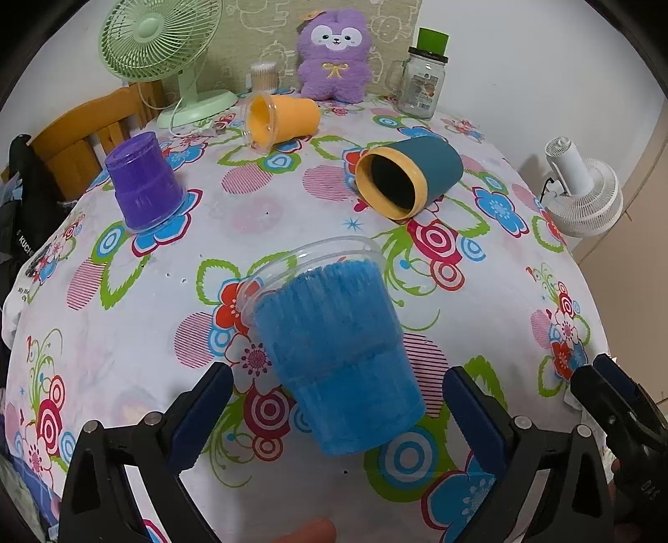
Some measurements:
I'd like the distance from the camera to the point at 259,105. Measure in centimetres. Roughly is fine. 24cm
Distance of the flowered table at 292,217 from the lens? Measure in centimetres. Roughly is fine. 21cm
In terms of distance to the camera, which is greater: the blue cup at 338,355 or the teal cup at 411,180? the teal cup
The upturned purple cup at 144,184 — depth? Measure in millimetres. 159mm
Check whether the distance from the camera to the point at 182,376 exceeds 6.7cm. yes
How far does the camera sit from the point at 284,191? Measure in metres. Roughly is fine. 0.23m
